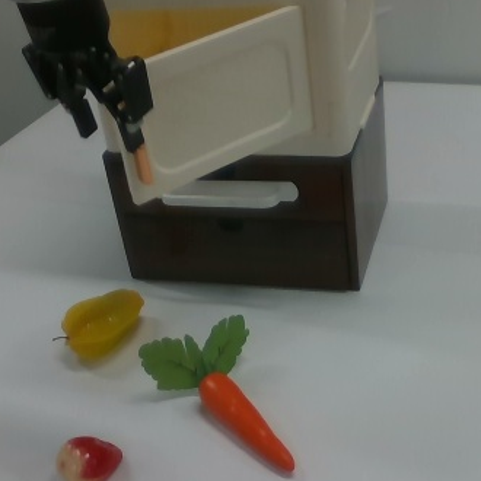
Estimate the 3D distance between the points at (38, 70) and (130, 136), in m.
0.114
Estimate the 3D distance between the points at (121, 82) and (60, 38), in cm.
6.6
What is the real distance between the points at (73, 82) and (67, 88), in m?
0.010
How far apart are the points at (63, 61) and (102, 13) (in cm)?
6.7
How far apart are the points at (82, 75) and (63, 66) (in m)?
0.025
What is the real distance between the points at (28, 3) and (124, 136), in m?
0.154
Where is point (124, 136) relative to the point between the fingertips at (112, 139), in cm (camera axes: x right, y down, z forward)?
1.7, 0.3, -3.8
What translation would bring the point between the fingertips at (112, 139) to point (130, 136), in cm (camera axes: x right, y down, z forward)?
2.3, 0.2, -3.6
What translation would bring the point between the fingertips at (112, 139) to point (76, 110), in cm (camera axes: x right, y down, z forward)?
-3.6, -2.8, -1.1
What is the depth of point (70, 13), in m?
0.779
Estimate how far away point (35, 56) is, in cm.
87.4
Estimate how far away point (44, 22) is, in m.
0.783
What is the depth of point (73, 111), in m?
0.901
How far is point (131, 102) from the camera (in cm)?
83.0
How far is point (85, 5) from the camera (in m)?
0.784
